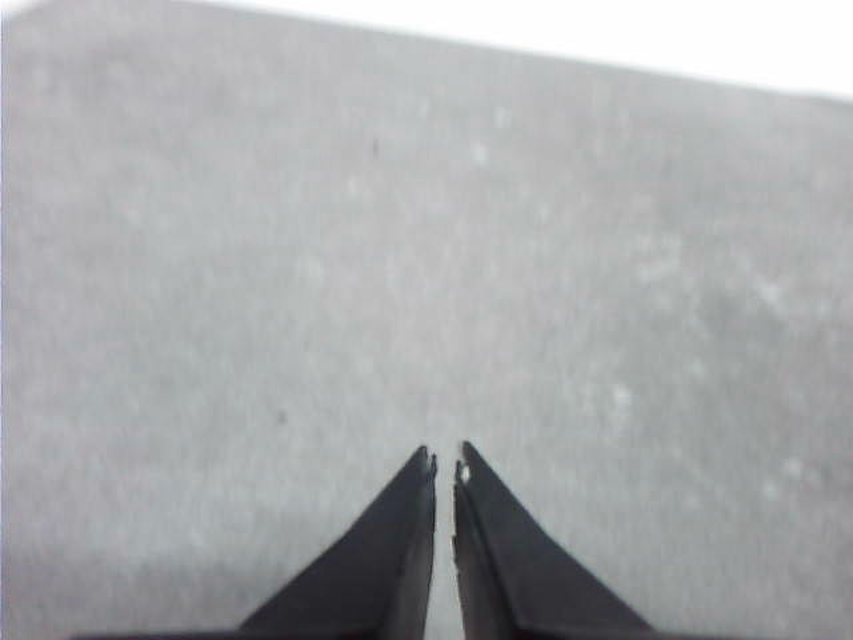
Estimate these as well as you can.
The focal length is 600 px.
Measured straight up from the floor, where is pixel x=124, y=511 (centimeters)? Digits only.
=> 0.0
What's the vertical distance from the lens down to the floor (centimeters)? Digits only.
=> 20.1
